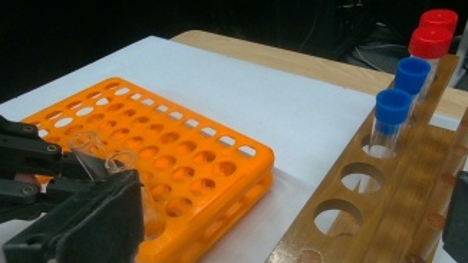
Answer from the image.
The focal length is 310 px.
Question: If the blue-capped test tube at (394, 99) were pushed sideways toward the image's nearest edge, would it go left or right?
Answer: right

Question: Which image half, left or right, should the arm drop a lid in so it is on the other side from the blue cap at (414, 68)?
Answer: left

